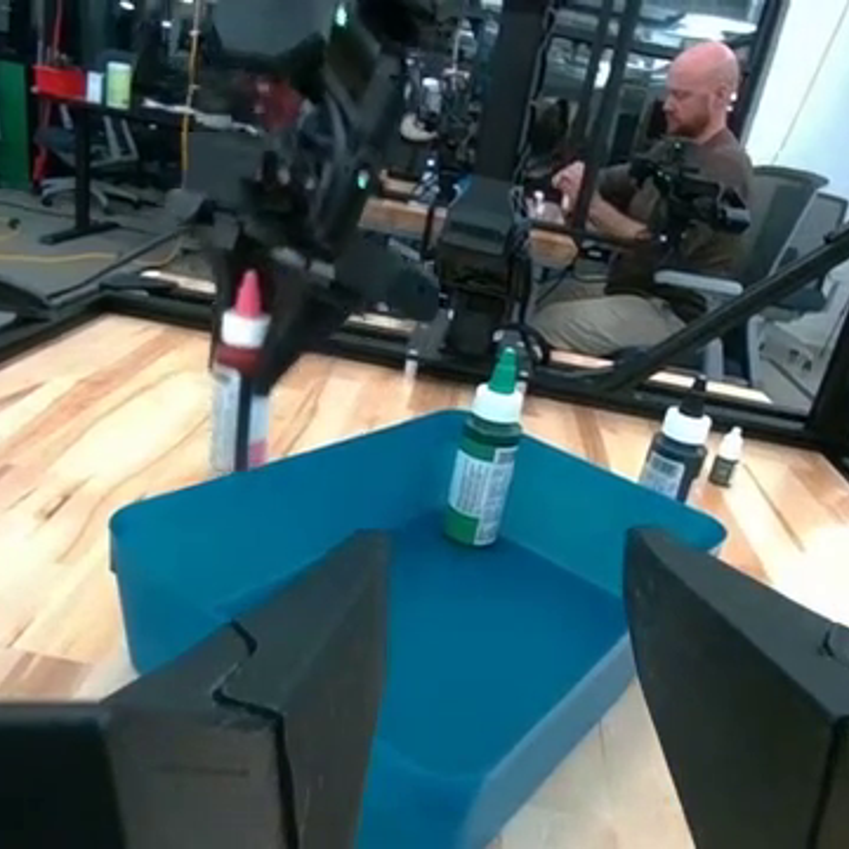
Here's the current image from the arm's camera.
1. fingertips to the bottle @ x=494, y=425, forward component along the gripper's axis only, in inches?
12.4 inches
2. fingertips to the white cap @ x=687, y=428, forward component along the gripper's axis only, in inches?
13.7 inches
3. fingertips to the tray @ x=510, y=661, forward component along the gripper's axis only, in inches?
8.6 inches
4. Does the end effector need a leftward or rightward shift to align with the white cap @ x=687, y=428?
right
